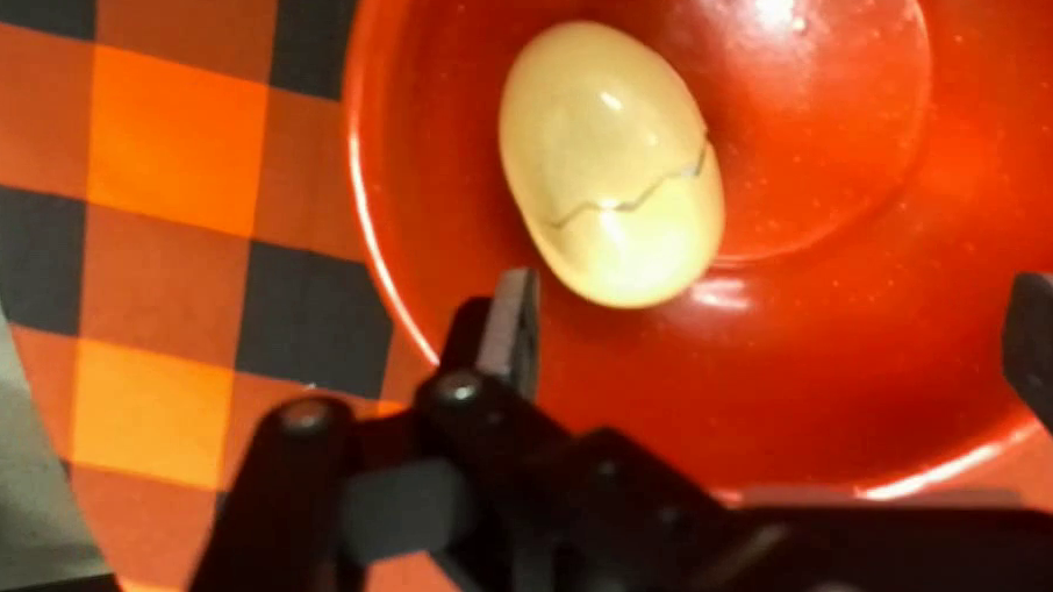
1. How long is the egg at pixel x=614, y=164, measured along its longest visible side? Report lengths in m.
around 0.062 m
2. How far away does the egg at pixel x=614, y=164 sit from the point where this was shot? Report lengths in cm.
around 17.0 cm
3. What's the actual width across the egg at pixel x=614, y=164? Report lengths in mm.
around 43 mm
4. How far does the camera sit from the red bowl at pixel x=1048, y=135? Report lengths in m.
around 0.190 m
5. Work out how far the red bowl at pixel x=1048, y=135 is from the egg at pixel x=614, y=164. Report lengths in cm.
around 9.9 cm
